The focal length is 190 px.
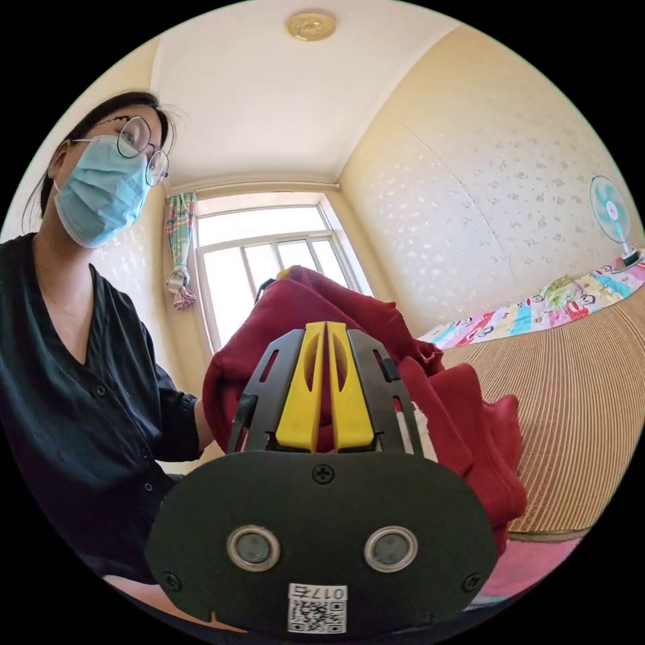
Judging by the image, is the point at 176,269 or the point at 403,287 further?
the point at 403,287

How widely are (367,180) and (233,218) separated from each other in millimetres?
2025

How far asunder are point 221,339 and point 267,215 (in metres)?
1.950

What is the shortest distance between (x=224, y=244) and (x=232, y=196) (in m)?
0.733

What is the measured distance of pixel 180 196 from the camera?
1.619m

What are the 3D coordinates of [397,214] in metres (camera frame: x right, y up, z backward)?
(0.931, 1.460, -2.020)

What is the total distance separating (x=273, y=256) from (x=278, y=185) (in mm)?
1193

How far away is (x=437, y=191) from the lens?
1.449 m

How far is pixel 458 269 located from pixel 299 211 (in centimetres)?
246.1

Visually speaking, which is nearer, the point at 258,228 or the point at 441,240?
the point at 441,240

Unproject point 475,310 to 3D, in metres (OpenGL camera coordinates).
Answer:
(1.546, 0.207, -1.553)

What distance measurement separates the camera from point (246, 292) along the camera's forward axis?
7.068 ft

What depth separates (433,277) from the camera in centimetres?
190.2

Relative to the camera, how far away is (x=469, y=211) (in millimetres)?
1260

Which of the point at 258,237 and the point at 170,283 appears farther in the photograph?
the point at 258,237

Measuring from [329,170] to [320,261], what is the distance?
1.690 metres

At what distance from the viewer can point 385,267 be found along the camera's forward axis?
8.265 feet

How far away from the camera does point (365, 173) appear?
2155 mm

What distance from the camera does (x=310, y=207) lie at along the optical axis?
110.01 inches

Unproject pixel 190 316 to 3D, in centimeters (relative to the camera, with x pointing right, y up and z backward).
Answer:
(-144.7, 14.7, -174.6)

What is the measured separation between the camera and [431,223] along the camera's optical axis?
66.08 inches
